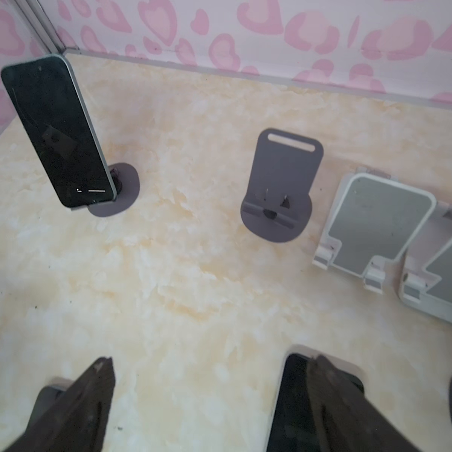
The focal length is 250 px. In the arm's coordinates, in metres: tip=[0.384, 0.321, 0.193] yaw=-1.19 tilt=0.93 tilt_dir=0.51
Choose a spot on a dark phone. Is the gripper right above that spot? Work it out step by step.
Dark phone: pixel (292, 435)
Spot straight below the gripper: (239, 366)
Offset right in the image ≈ 0.045 m
Offset up in the image ≈ -0.050 m
Image right, in the arm's axes = (cos(yaw), sin(yaw)) = (cos(-1.19), sin(-1.19)) = (0.372, -0.928)
Image up, in the arm's axes = (-sin(yaw), cos(yaw)) = (0.928, 0.372)
Move = offset right * image right + offset up * image up = 0.045 * (0.372, -0.928) + (-0.050) * (0.928, 0.372) = (-0.030, -0.060) m
New position = tip + move = (0.384, 0.321) + (-0.030, -0.060) = (0.354, 0.261) m
Distance to move = sqrt((-0.030)^2 + (-0.060)^2) = 0.067 m
Lined up (within 0.02 m)? 0.067 >= 0.02, so no
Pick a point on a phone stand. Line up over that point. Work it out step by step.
Phone stand: pixel (277, 201)
Spot straight below the gripper: (239, 366)
Offset right in the image ≈ 0.049 m
Offset up in the image ≈ 0.141 m
Image right, in the arm's axes = (cos(yaw), sin(yaw)) = (cos(-1.19), sin(-1.19)) = (0.372, -0.928)
Image up, in the arm's axes = (-sin(yaw), cos(yaw)) = (0.928, 0.372)
Move = offset right * image right + offset up * image up = 0.049 * (0.372, -0.928) + 0.141 * (0.928, 0.372) = (0.149, 0.007) m
New position = tip + move = (0.384, 0.321) + (0.149, 0.007) = (0.533, 0.328) m
Distance to move = sqrt(0.149^2 + 0.007^2) = 0.149 m
Lined up before moving (within 0.02 m)? 0.149 >= 0.02, so no
